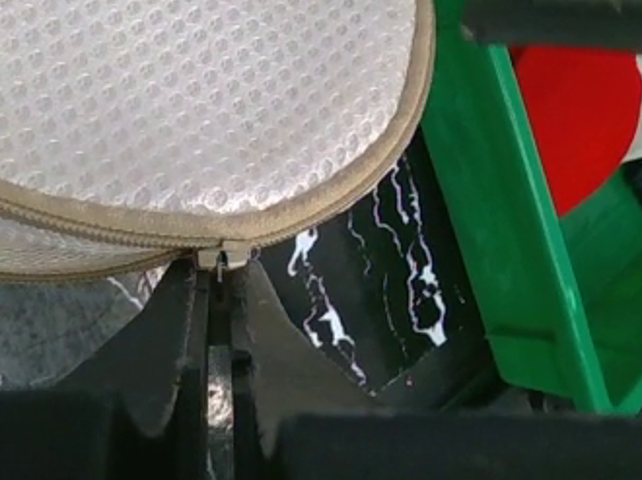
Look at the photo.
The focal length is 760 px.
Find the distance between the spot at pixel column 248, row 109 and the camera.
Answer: 14.0 cm or so.
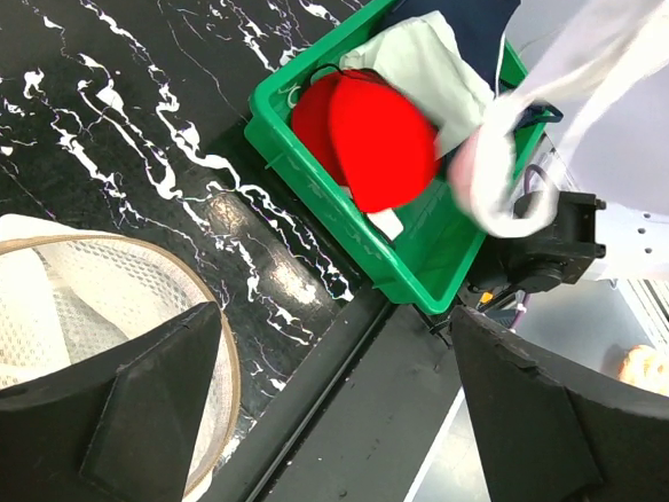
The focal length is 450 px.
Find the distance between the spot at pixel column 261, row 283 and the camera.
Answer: 37.4 cm or so.
